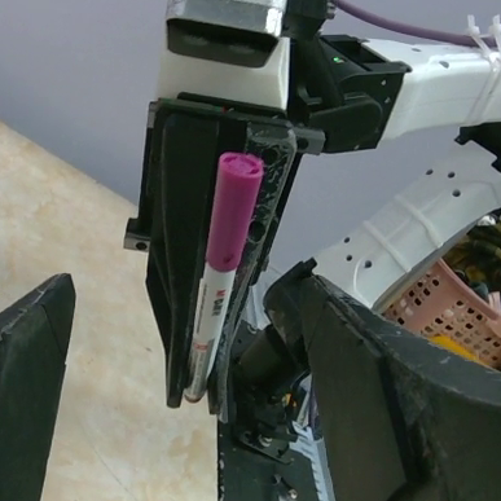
- the purple pen cap real width: 1cm
